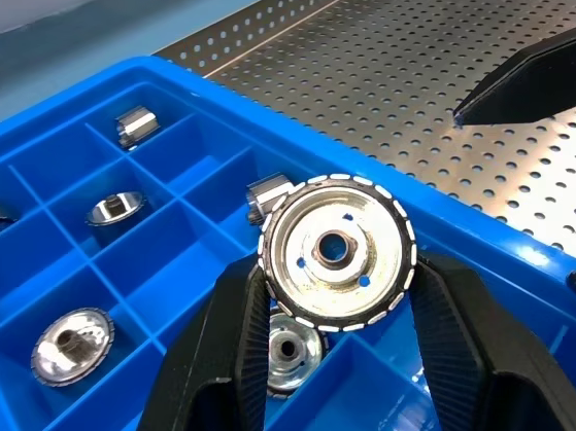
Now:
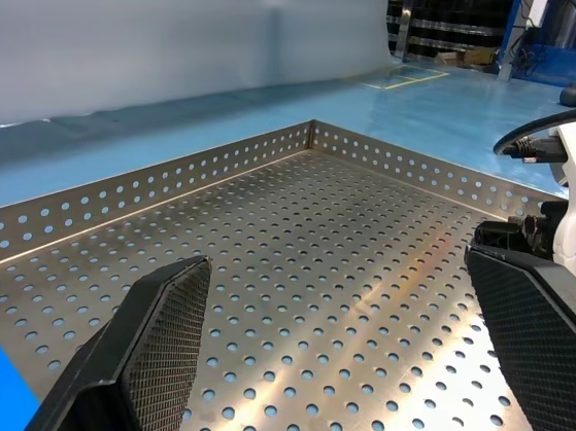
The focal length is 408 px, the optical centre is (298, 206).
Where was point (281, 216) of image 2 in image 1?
[402, 21]
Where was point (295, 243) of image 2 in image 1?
[422, 41]
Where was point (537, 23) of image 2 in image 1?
out of view
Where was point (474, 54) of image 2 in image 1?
out of view
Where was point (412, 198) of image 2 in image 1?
out of view
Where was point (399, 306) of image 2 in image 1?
hidden
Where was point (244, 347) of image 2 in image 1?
[403, 116]
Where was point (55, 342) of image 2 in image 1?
hidden
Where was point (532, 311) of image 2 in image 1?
on the gripper
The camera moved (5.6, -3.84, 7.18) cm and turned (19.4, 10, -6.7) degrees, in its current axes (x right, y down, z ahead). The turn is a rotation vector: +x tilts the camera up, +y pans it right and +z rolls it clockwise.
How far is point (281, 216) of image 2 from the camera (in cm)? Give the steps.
Match in image 1: (402, 21)
Lens distortion: small
With the camera's turn undone = (402, 21) rotated by (-19.4, -10, 6.7) degrees = (334, 181)
Disparity in x = 334 - 281 = 53 px
Pixels from centre = 334 - 298 = 36 px
Depth = (focal length * move right - pixels from centre * move ahead) / disparity = (408 * 5.6 - 36 * 7.18) / 53 = (2284.8 - 258.48) / 53 = 2026.32 / 53 = 38.2 cm
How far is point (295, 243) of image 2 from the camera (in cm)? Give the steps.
Match in image 1: (422, 41)
Lens distortion: small
With the camera's turn undone = (422, 41) rotated by (-19.4, -10, 6.7) degrees = (350, 200)
Disparity in x = 350 - 295 = 55 px
Pixels from centre = 350 - 298 = 52 px
Depth = (focal length * move right - pixels from centre * move ahead) / disparity = (408 * 5.6 - 52 * 7.18) / 55 = (2284.8 - 373.36) / 55 = 1911.44 / 55 = 34.8 cm
